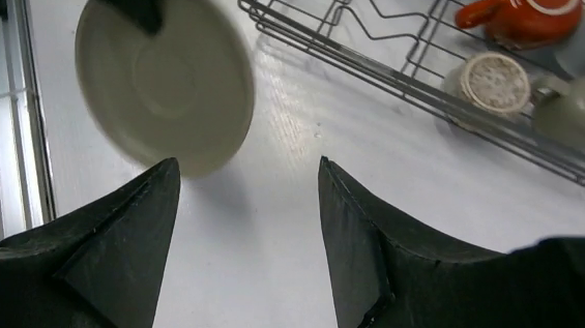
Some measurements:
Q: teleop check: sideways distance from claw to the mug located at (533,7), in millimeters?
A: right: 254 millimeters
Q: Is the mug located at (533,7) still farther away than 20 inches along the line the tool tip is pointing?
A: no
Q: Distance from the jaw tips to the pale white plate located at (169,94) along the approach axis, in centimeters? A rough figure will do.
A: 11 centimeters
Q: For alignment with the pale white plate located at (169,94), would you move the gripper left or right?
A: left
